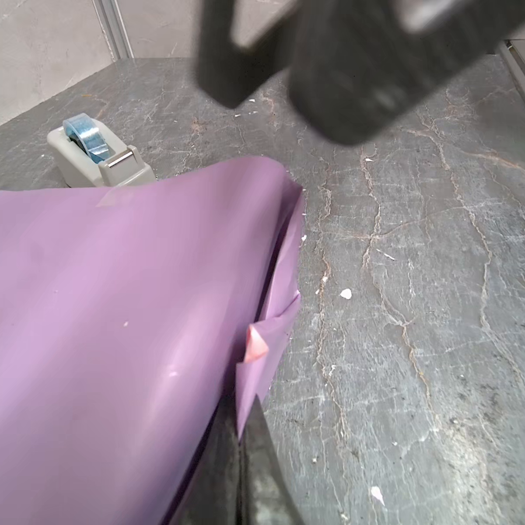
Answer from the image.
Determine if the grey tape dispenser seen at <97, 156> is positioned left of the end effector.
Yes.
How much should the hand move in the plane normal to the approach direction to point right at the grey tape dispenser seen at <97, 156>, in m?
To center the grey tape dispenser seen at <97, 156> on the tool axis, the gripper moves 0.133 m left and 0.035 m up.
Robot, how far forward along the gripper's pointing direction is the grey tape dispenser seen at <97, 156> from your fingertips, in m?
The grey tape dispenser seen at <97, 156> is 0.230 m ahead.
